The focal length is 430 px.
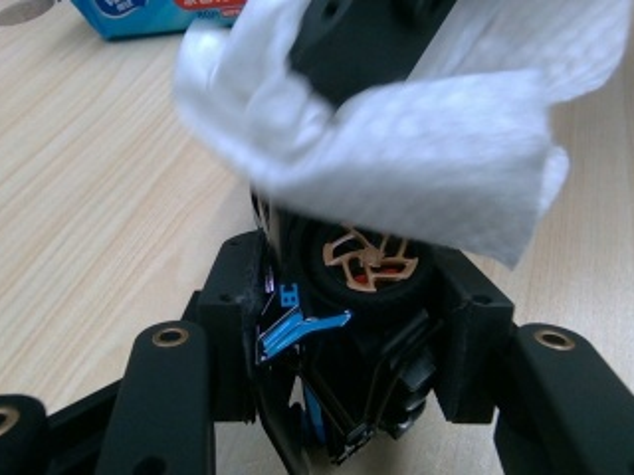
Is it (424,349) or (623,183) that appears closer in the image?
(424,349)

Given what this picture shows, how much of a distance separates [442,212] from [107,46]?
29.0cm

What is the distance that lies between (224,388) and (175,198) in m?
0.12

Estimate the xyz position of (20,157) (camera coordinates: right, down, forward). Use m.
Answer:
(-0.153, -0.041, 0.214)

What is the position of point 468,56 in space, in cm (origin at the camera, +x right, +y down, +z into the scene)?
(2.8, -3.4, 8.2)

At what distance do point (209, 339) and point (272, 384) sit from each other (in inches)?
0.67

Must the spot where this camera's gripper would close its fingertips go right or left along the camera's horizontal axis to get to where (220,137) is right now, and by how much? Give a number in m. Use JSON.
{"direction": "left", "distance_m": 0.020}

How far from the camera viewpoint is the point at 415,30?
7.4 centimetres

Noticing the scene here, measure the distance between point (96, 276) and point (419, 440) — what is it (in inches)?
5.06

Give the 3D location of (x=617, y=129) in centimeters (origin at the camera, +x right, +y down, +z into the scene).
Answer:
(12.3, -4.4, 18.1)

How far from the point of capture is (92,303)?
156 mm

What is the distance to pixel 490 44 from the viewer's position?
0.08m

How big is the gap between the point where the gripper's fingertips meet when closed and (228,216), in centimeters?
7.5

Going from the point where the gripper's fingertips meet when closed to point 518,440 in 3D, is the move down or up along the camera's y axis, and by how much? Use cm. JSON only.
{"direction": "down", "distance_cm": 2.4}

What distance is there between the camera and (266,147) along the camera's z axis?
67mm

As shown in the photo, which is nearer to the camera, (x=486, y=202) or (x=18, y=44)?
(x=486, y=202)

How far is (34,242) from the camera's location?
0.580 feet

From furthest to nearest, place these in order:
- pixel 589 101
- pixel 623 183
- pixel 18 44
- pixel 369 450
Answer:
pixel 18 44 > pixel 589 101 > pixel 623 183 > pixel 369 450

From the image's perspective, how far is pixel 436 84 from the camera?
0.06m

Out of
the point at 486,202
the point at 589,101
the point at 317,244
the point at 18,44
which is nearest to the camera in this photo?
the point at 486,202

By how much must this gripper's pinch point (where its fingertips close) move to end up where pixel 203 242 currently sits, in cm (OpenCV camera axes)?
(-4.9, -0.6, 5.4)

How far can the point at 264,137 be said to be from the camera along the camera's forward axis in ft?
0.22

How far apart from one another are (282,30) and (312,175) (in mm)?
24

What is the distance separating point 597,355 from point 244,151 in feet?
0.20

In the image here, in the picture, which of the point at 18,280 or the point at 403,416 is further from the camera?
the point at 18,280

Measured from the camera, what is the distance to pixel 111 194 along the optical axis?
0.622 feet

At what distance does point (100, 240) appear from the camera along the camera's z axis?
0.571 feet
